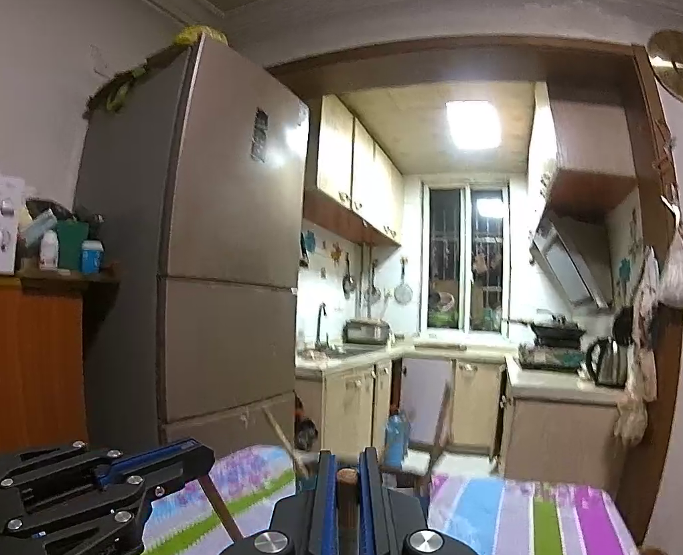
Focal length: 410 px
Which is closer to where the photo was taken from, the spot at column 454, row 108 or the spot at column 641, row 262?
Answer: The spot at column 641, row 262.
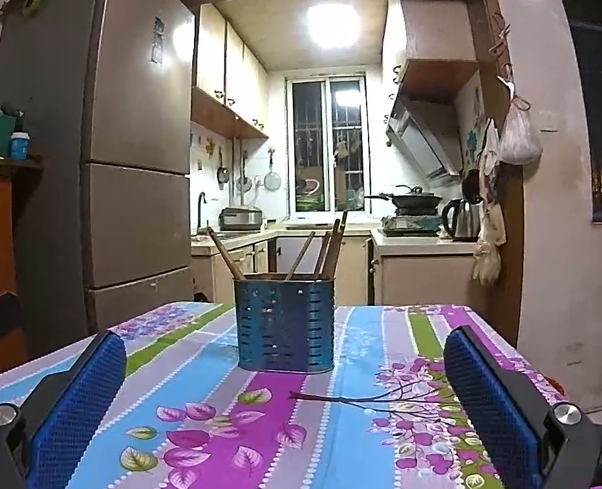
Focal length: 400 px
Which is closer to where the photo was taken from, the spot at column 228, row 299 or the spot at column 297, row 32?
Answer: The spot at column 228, row 299.
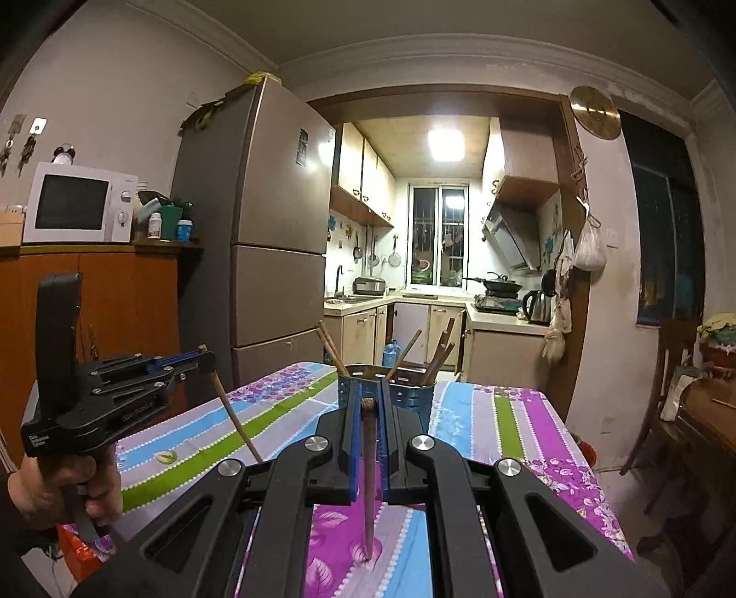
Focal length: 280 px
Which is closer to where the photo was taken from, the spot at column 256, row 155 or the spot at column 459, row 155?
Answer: The spot at column 256, row 155.
